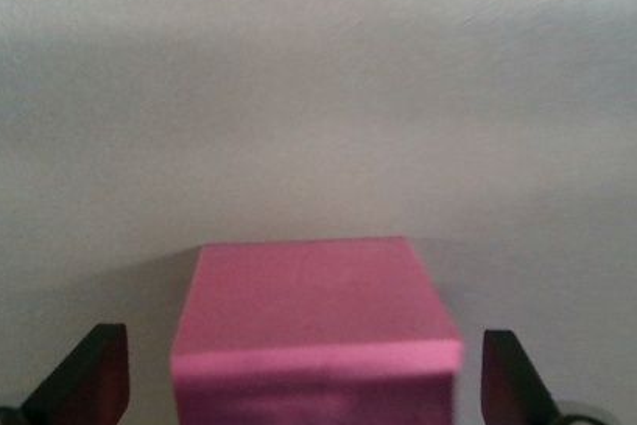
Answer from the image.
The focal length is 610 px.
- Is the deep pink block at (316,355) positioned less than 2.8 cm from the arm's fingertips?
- no
